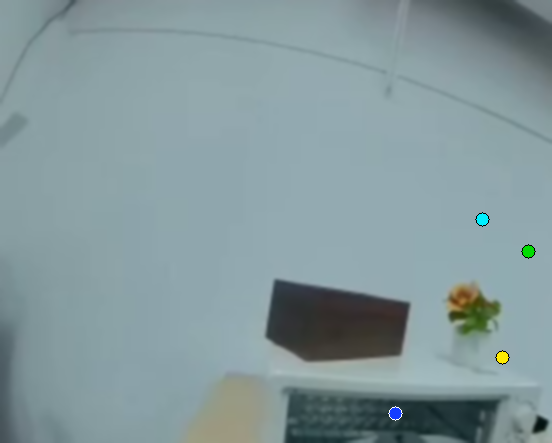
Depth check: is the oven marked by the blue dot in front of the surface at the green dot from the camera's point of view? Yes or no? yes
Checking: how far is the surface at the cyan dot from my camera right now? about 46.3 inches
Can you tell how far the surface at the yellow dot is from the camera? about 40.8 inches
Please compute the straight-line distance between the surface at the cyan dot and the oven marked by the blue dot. about 41.2 inches
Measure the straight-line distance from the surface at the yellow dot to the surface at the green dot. about 21.5 inches
